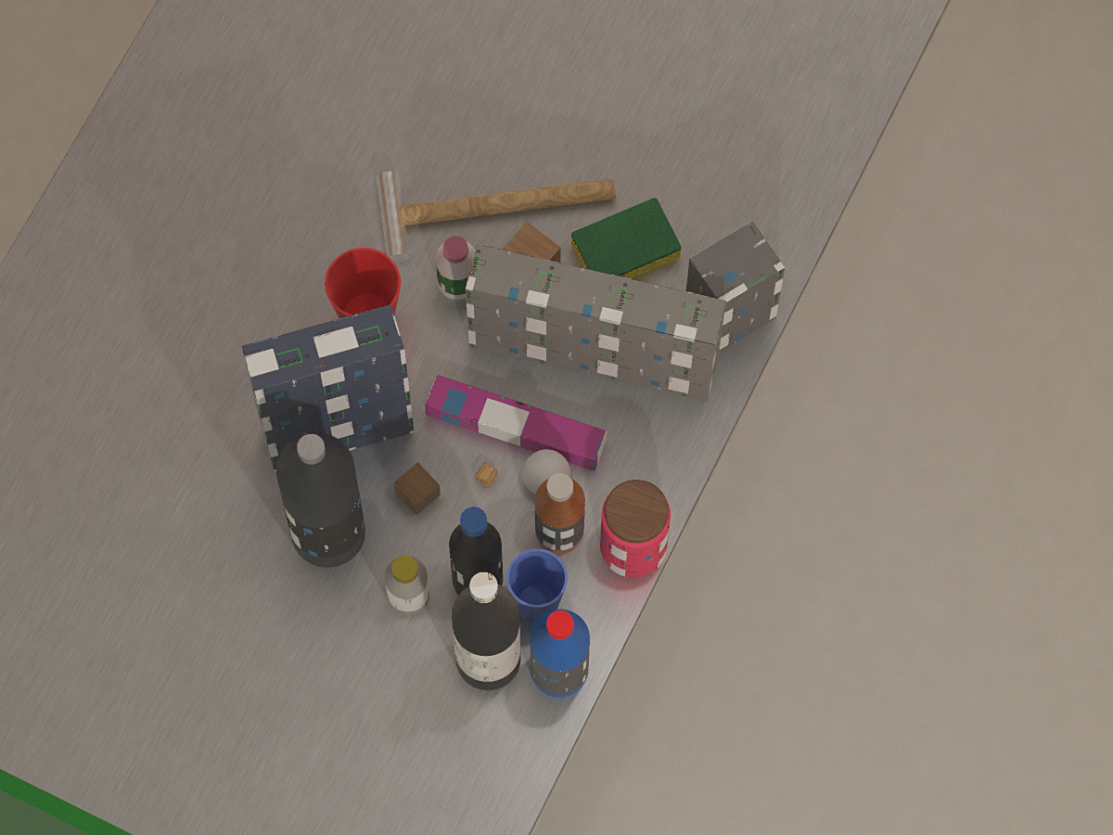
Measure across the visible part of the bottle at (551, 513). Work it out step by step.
Physical size ≈ 5.5 cm
Endpoints: (535, 513), (583, 513)
Size in pixels = 583 - 535 = 48 px
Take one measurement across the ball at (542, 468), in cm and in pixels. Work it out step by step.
Physical size ≈ 5.5 cm
Endpoints: (523, 478), (565, 458)
Size in pixels = sqrt((565 - 523)^2 + (478 - 458)^2) = 47 px
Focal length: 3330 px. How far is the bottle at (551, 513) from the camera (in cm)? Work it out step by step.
Distance from the camera = focal length * physical size / size in pixels = 3330 * 5.5 / 48 = 381.6 cm
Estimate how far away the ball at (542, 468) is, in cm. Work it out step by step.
Distance from the camera = focal length * physical size / size in pixels = 3330 * 5.5 / 47 = 389.7 cm
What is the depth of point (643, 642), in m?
4.597
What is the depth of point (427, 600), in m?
3.908
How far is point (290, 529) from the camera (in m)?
3.865
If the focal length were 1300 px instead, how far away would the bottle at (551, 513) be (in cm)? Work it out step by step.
Distance from the camera = focal length * physical size / size in pixels = 1300 * 5.5 / 48 = 149.0 cm
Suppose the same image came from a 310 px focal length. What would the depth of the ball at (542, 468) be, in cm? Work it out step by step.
Distance from the camera = focal length * physical size / size in pixels = 310 * 5.5 / 47 = 36.3 cm
